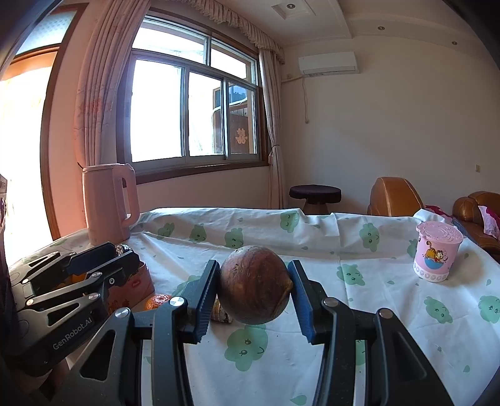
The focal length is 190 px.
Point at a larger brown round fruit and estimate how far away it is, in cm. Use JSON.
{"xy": [254, 284], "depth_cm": 9.2}
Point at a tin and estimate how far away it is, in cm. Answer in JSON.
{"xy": [134, 286], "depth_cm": 22.4}
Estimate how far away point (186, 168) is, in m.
1.434
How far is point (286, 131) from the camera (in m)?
2.447
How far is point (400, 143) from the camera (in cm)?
166.1
